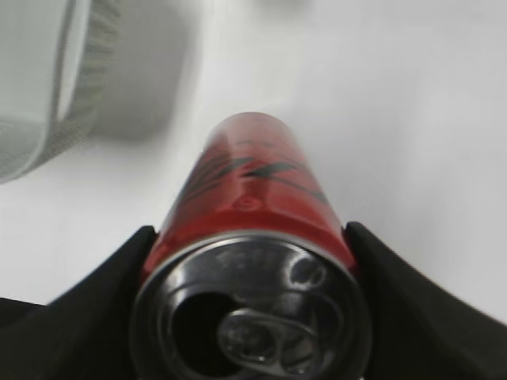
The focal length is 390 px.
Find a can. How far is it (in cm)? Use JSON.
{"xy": [250, 296], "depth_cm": 8.4}
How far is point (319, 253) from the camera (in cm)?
8.4
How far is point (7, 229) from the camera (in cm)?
33.3
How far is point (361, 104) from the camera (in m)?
0.31
